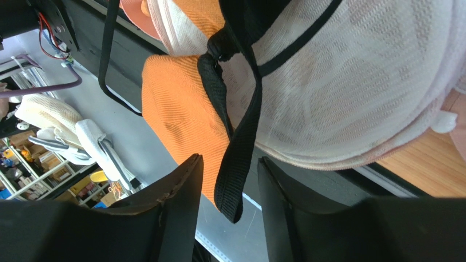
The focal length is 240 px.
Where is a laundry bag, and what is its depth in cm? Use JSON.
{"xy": [316, 80], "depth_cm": 12.5}
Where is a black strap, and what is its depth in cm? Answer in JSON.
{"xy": [114, 96], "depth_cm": 36.4}
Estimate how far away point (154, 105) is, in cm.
21.0
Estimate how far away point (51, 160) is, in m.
3.983
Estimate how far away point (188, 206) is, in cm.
9.6
